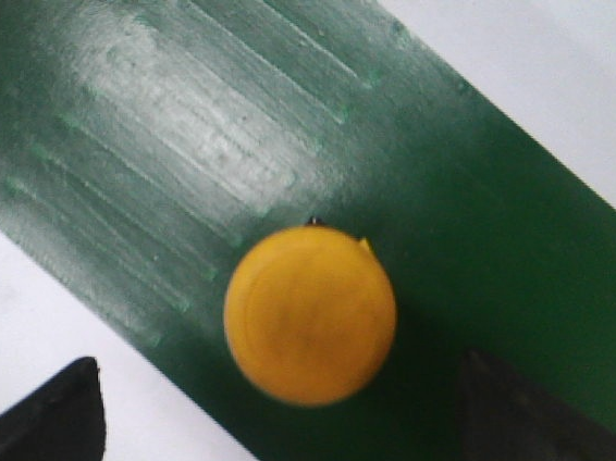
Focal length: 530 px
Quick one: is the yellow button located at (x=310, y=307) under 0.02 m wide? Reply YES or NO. NO
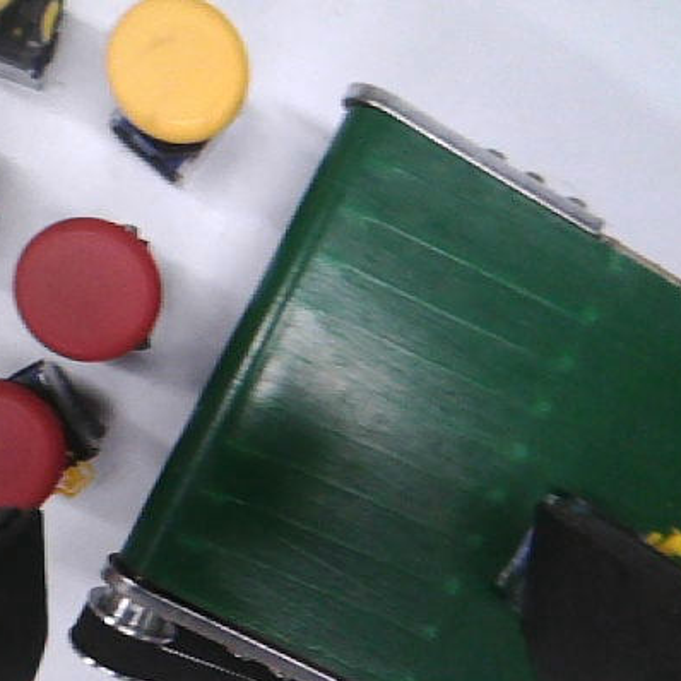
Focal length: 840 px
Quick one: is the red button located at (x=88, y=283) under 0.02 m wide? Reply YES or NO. NO
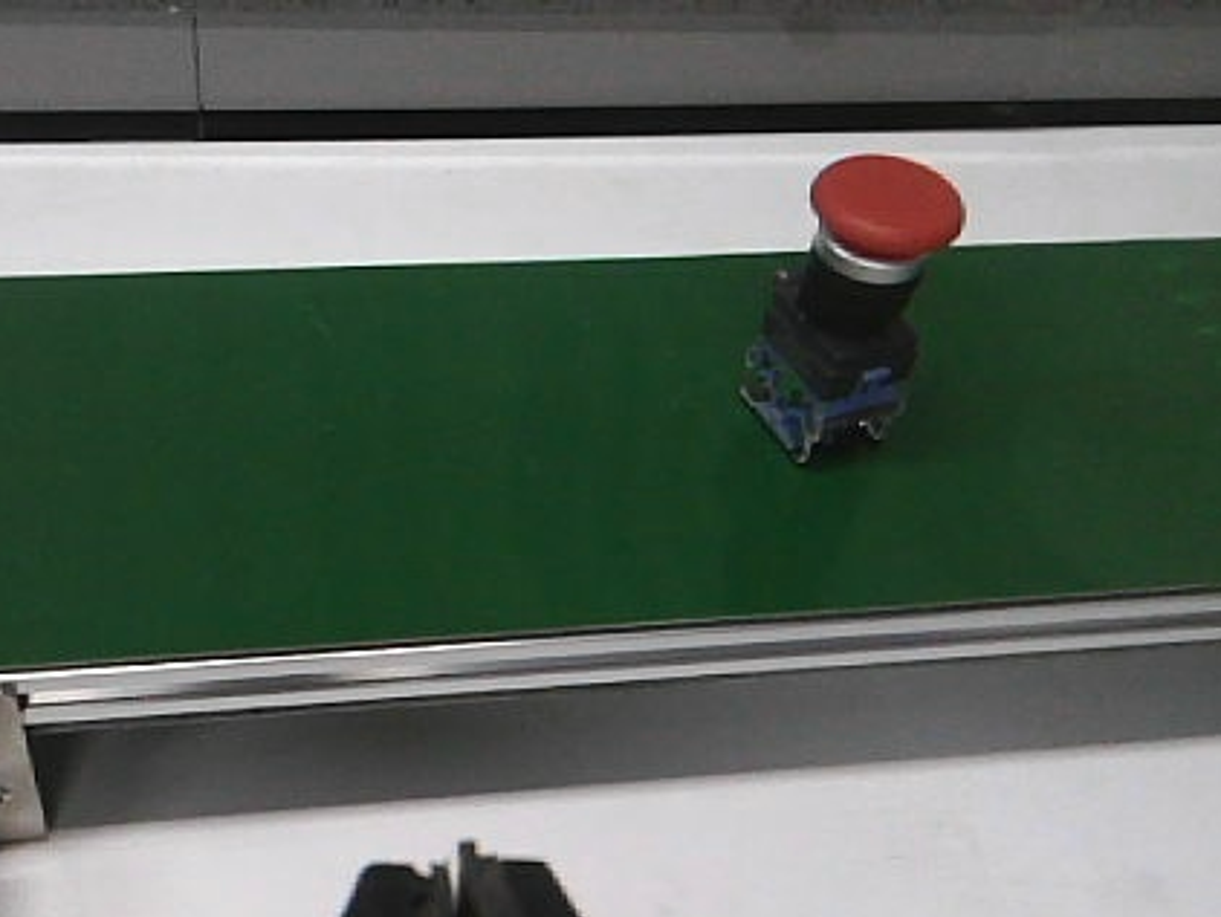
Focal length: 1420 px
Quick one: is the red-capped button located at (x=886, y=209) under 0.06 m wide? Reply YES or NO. YES
